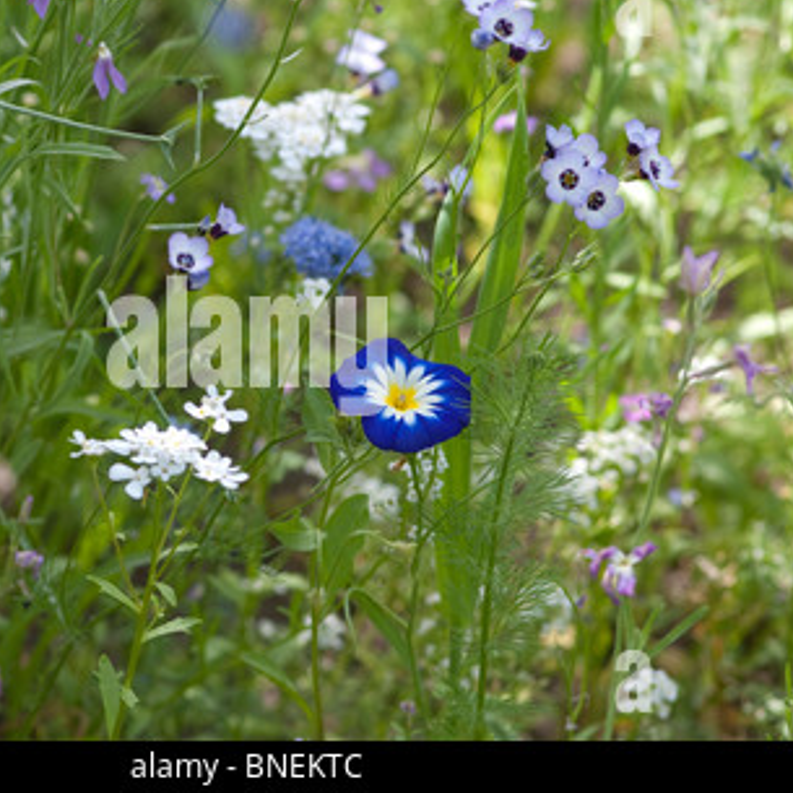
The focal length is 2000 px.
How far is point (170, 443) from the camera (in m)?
0.581
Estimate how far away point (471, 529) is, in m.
0.638
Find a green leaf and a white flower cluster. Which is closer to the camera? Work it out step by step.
Green leaf: at (503, 245), depth: about 65.8 cm
White flower cluster: at (170, 451), depth: about 57.8 cm
Comparison: 57.8 < 65.8
Closer to the camera: white flower cluster
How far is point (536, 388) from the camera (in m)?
0.618
